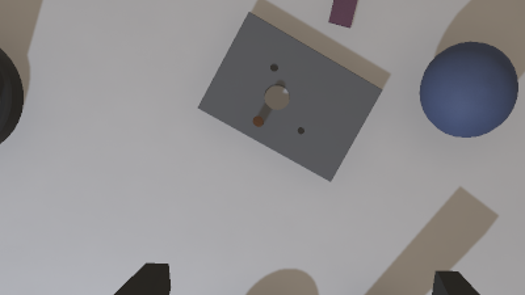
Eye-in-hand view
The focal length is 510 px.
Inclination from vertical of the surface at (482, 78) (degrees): 80
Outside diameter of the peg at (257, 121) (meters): 0.007
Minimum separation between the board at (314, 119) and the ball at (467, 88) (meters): 0.027
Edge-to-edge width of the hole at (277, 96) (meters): 0.019
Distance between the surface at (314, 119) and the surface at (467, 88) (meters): 0.110
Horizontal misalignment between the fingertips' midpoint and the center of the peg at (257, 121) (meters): 0.061
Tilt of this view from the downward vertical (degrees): 2
